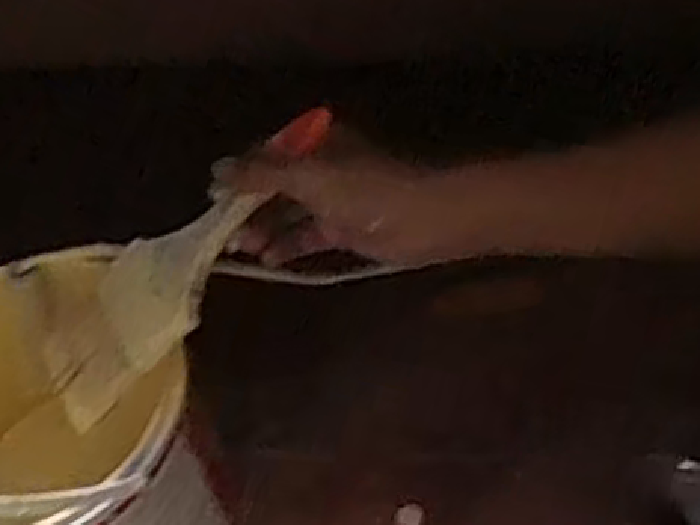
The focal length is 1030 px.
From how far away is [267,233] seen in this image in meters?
0.561

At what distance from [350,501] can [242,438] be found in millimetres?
92

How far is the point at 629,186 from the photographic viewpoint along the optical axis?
0.482 meters

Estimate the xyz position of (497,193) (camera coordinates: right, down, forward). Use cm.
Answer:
(7.2, -3.4, 49.7)

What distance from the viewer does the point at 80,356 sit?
22.59 inches

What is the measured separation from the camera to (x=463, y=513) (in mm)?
703

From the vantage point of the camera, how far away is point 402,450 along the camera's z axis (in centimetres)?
73.6

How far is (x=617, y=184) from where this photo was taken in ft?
1.586

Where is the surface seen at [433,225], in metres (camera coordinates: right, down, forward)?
(0.042, -0.019, 0.513)

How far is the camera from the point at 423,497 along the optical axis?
71.3 centimetres

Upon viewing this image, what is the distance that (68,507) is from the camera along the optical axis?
530mm

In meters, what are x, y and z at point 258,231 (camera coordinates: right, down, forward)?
(-0.049, -0.017, 0.561)

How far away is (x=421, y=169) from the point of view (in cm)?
51.5

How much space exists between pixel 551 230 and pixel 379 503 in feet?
0.952
